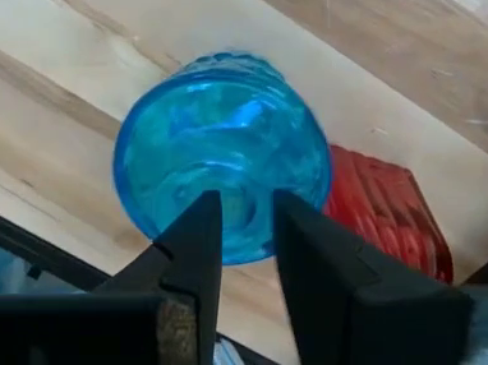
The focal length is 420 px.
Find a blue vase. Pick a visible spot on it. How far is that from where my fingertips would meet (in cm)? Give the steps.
Where the fingertips would meet: pixel (250, 206), depth ~ 10.9 cm
Blue vase: pixel (220, 133), depth ~ 11.8 cm
Ahead = object depth - fingertip depth = 11.8 - 10.9 = 0.9 cm
Right of the fingertips ~ -0.8 cm
Down from the fingertips ~ -1.9 cm
Distance = sqrt(ahead**2 + right**2 + down**2) = sqrt(0.9**2 + (-0.8)**2 + (-1.9)**2) = 2.2 cm
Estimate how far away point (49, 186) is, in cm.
23.4
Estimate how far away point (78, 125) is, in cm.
21.8
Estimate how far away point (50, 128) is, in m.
0.22
